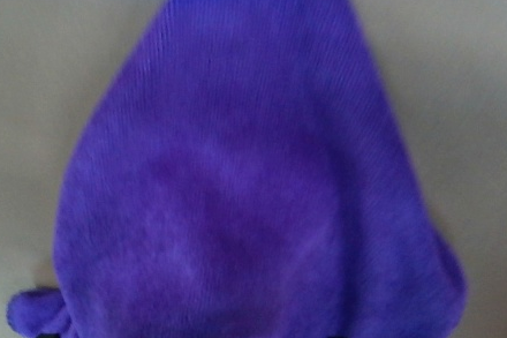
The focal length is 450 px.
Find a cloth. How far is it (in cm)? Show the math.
Position in the image: (243, 222)
Edges: (55, 268), (396, 127)
Apparent span = √((396 − 55)² + (268 − 127)²) = 369 px
Physical span ≈ 13.3 cm
Distance = focal length × physical span ÷ apparent span = 450 × 13.3 ÷ 369 = 16.2 cm
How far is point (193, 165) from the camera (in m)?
0.152
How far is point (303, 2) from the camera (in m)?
0.132
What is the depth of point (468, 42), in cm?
14.4
